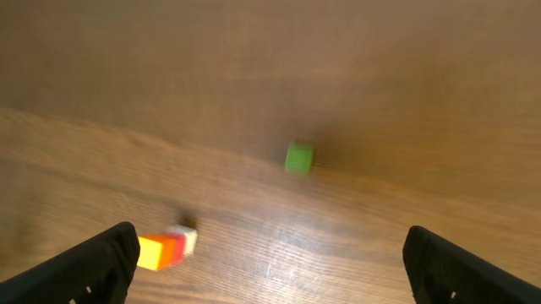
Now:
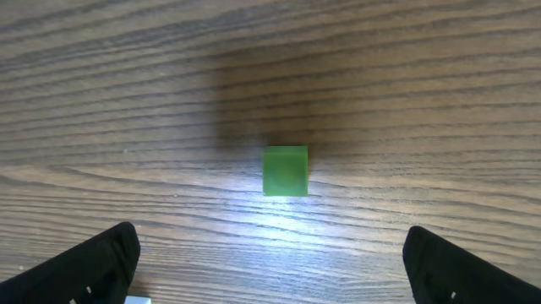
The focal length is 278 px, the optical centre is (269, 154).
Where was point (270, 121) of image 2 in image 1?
[295, 134]
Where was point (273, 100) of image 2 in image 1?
[299, 124]
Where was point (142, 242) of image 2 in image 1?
[204, 192]
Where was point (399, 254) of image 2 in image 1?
[358, 226]
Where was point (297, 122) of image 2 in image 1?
[310, 138]
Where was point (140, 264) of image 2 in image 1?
[198, 207]
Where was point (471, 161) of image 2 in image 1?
[404, 175]
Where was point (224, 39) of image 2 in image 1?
[280, 90]
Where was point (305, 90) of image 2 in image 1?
[317, 122]
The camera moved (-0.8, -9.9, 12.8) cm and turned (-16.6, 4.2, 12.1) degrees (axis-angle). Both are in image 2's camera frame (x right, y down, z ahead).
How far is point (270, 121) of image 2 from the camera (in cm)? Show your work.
In image 1: (295, 134)
Lens distortion: small
Without the rotation = (295, 134) rotated by (16.6, -4.2, -12.1) degrees = (262, 46)
Parallax in y = 46 - 121 = -75 px
Pixels from centre = 46 - 154 = -108 px
Depth = (focal length * move down - pixels from centre * move ahead) / parallax = (278 * (-9.9) - (-108) * 12.8) / (-75) = (-2752.2 - (-1382.4)) / (-75) = -1369.8 / (-75) = 18.3 cm
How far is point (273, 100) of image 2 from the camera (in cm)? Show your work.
In image 1: (299, 124)
Lens distortion: small
Without the rotation = (299, 124) rotated by (16.6, -4.2, -12.1) degrees = (264, 34)
Parallax in y = 34 - 100 = -66 px
Pixels from centre = 34 - 154 = -120 px
Depth = (focal length * move down - pixels from centre * move ahead) / parallax = (278 * (-9.9) - (-120) * 12.8) / (-66) = (-2752.2 - (-1536)) / (-66) = -1216.2 / (-66) = 18.4 cm
